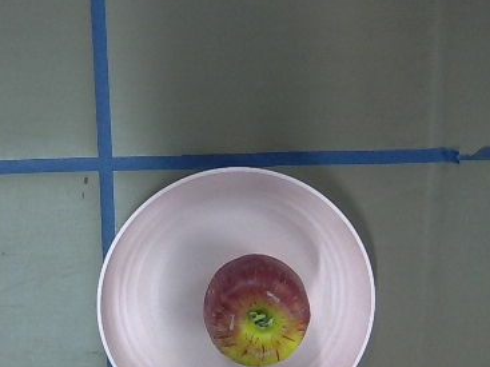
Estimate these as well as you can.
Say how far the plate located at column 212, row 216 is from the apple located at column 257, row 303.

8.3 centimeters

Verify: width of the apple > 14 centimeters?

no

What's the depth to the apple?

39.9 centimeters

